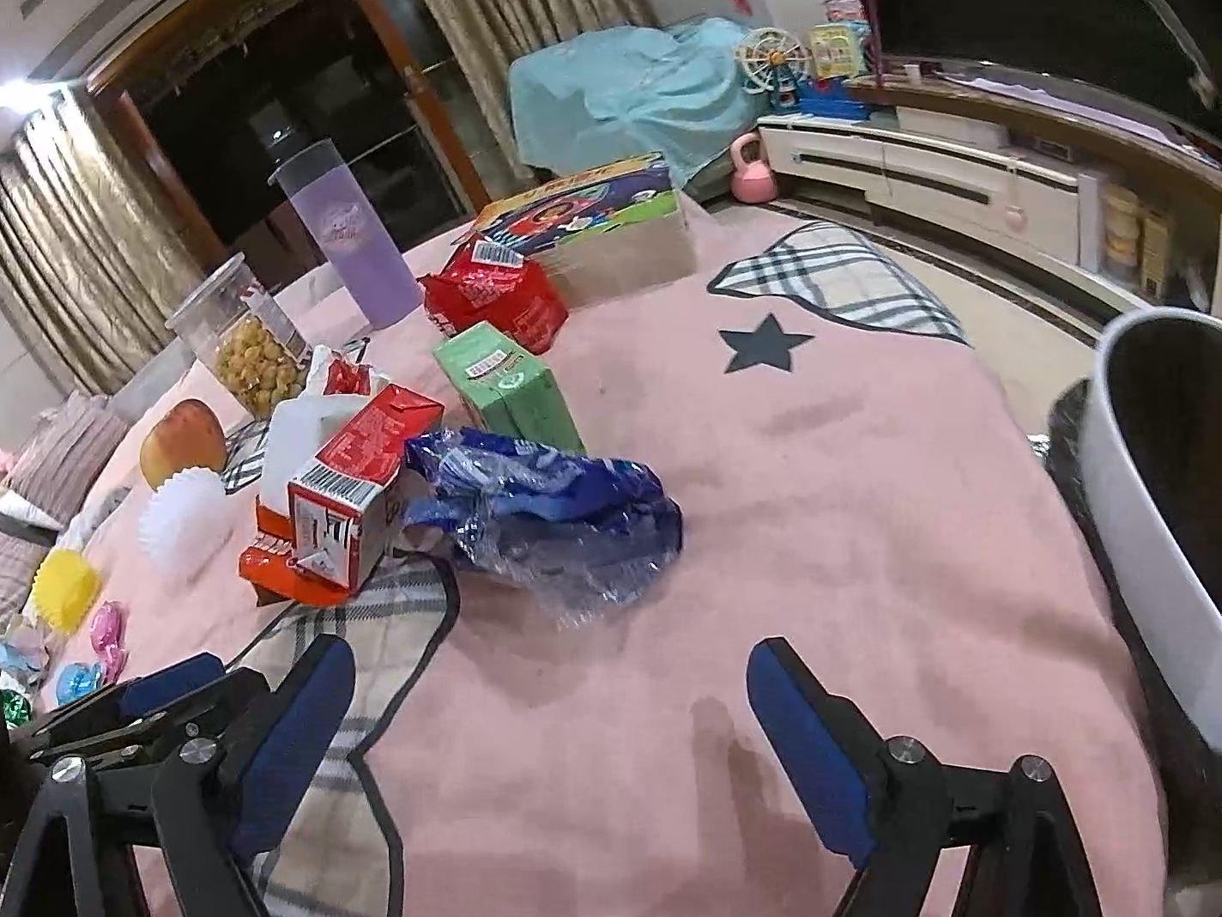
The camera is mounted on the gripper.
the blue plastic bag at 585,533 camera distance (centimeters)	15.1
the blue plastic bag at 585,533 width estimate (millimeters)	42
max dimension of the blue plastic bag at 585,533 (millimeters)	94
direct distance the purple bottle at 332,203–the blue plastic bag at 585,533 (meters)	0.422
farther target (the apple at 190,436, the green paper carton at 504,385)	apple
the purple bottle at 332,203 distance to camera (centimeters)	39.8
